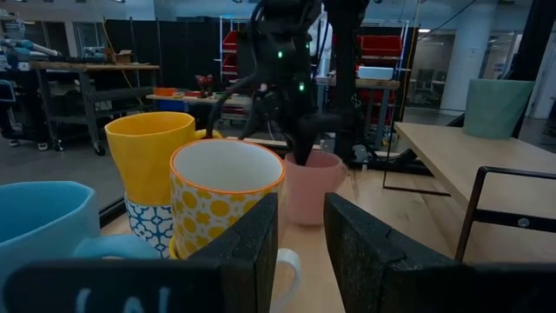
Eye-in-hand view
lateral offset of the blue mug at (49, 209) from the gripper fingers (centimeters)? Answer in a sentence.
Laterally, the blue mug at (49, 209) lies away from the gripper tips by 13.9 cm left.
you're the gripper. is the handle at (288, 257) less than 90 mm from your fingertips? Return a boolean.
False
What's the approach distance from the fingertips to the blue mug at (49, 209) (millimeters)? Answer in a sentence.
In the gripper's forward direction, the gap from the tips to the blue mug at (49, 209) measures 39 mm.
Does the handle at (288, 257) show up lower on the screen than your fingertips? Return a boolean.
True.
